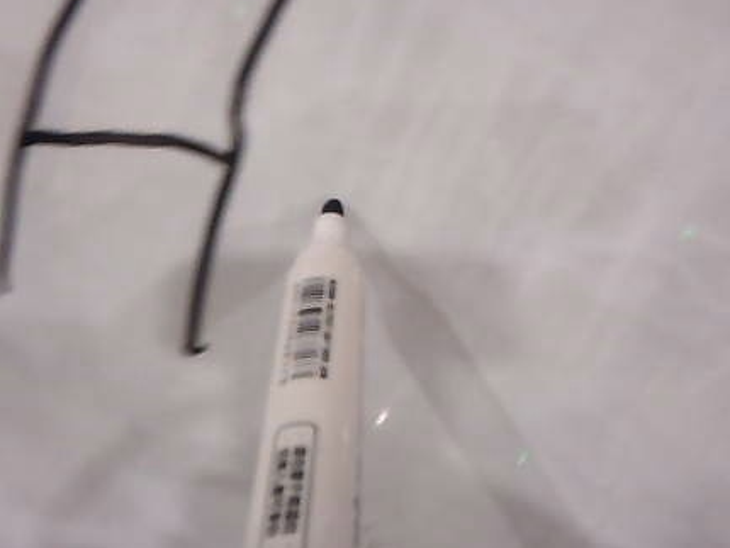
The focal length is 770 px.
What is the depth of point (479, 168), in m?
0.157
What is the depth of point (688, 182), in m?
0.149
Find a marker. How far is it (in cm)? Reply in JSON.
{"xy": [304, 509], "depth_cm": 10.0}
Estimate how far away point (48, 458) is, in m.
0.218
